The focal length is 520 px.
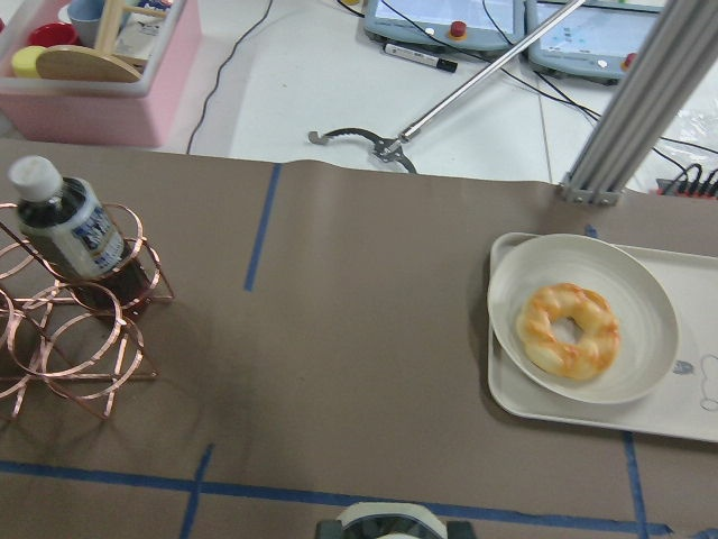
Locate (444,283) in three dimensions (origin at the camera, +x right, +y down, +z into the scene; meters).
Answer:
(0.096, 0.012, 0.588)

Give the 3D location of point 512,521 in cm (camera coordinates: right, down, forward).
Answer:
(13.5, 22.1, 46.2)

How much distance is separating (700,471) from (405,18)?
0.854m

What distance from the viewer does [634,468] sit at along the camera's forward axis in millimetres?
490

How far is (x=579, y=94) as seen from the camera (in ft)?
3.037

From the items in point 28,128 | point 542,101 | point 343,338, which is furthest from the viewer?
point 542,101

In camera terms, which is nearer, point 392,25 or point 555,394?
point 555,394

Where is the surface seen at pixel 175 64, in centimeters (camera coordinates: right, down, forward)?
(-29.5, -33.4, 83.7)

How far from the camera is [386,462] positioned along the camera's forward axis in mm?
485

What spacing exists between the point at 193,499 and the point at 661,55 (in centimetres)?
58.6

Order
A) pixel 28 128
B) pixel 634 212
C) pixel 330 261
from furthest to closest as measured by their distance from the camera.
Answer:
pixel 28 128 > pixel 634 212 > pixel 330 261

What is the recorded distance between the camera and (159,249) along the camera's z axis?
60.0 centimetres

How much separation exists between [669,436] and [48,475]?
0.580m

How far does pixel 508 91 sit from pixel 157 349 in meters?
0.730

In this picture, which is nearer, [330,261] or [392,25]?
[330,261]

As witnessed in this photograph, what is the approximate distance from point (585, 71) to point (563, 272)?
515mm

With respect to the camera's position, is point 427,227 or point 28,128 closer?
point 427,227

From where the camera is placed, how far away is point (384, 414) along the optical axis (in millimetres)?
508

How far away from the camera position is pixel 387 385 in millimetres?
524

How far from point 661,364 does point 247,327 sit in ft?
1.397

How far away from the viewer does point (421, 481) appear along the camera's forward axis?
477mm

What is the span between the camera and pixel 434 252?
61.0 cm

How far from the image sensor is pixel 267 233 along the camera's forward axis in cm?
61.8
